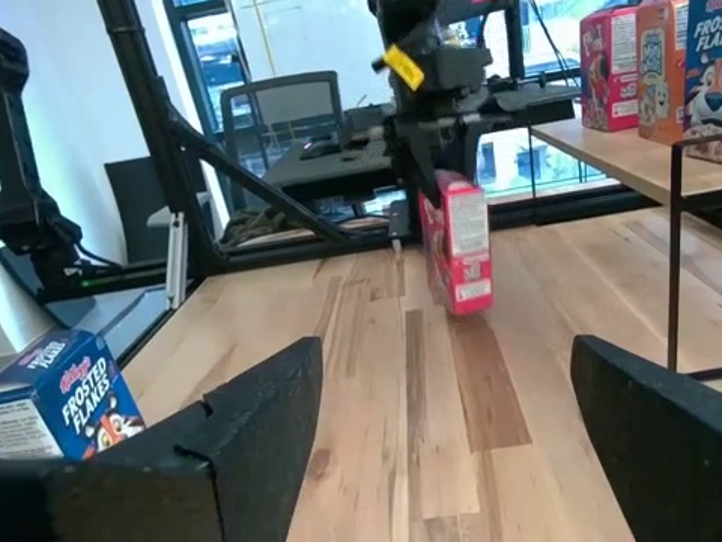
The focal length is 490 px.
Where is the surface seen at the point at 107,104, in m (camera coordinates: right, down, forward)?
(-1.718, -1.134, 3.487)

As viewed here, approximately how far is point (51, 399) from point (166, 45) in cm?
369.9

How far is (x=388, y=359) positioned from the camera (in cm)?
46.8

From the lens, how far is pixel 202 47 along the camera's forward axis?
11.439 ft

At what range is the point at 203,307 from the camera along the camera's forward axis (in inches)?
26.85

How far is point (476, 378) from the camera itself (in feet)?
1.345

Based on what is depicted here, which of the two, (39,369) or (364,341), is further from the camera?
(364,341)

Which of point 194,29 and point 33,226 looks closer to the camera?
point 33,226

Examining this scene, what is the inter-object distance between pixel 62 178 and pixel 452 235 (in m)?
3.570

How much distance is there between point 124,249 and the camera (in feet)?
12.362

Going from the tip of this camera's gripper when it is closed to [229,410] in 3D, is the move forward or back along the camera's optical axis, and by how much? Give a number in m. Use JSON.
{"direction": "back", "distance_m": 0.035}

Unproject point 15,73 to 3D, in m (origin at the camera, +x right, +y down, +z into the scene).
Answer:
(-0.486, -0.280, 0.735)

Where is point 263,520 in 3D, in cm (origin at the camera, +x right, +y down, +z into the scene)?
(-1.5, 3.9, 7.7)

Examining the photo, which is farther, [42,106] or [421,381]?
[42,106]

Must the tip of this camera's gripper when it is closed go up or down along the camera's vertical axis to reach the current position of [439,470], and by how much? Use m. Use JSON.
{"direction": "down", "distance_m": 0.117}

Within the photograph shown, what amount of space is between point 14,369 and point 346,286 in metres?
0.396

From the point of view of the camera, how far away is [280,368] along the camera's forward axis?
90 mm

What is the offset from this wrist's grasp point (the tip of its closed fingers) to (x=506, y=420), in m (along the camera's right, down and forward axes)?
(0.087, 0.093, 0.246)

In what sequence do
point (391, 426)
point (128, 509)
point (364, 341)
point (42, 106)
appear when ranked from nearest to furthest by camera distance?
point (128, 509), point (391, 426), point (364, 341), point (42, 106)

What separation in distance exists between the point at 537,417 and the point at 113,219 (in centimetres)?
389.3

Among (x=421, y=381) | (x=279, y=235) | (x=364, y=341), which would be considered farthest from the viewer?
(x=279, y=235)

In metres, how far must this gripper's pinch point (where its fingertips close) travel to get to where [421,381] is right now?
0.326

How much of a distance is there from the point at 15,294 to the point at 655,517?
3457mm

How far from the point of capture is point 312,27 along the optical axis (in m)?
3.258

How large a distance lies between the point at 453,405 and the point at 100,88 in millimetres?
3805

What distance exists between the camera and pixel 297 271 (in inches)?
29.21

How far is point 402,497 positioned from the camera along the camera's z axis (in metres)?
0.313
